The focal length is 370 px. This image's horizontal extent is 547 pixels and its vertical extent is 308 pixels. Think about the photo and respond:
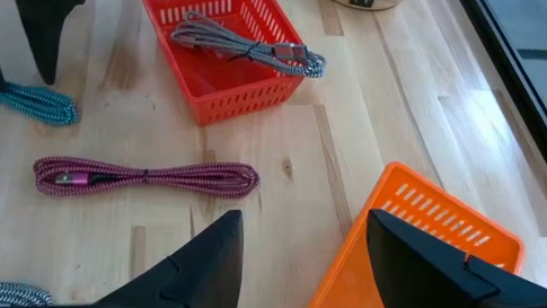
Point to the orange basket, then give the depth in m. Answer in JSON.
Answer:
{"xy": [356, 306], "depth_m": 0.271}

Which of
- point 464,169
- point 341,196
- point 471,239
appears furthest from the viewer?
point 464,169

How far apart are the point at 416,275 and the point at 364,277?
22.0cm

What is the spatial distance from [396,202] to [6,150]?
309 mm

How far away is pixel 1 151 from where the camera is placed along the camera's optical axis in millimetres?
285

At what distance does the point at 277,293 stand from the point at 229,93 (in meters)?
0.155

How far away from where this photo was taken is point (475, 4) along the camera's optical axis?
1.542 ft

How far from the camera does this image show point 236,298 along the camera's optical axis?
0.302 feet

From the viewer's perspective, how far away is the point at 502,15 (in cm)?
198.3

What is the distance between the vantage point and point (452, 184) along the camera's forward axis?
34.1 centimetres

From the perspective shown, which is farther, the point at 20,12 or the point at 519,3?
the point at 519,3

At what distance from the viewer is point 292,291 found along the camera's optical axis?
26.9 cm

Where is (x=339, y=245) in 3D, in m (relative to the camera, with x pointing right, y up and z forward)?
(0.053, -0.074, 0.294)

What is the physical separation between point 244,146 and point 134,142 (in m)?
0.091

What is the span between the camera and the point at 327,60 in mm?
394

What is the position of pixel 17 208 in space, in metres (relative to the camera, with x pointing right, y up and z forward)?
(-0.186, -0.040, 0.267)

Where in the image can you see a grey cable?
[226, 42]

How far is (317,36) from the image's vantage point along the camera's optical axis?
1.341 ft
